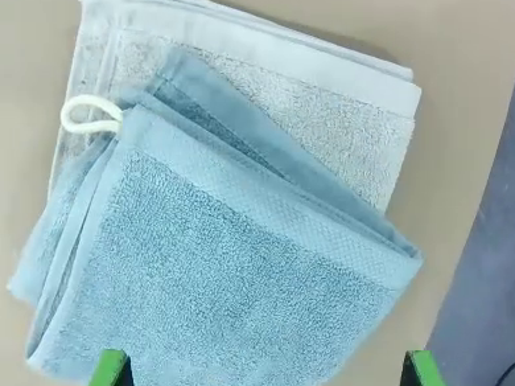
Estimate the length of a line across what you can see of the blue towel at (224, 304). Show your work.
Real size ~ 18.9 cm
Edges: (66, 168), (317, 385)
Size in the image = sqrt((317 - 66)**2 + (385 - 168)**2) = 332 px
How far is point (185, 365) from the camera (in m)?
0.259
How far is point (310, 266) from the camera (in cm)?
23.7
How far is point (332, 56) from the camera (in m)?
0.252
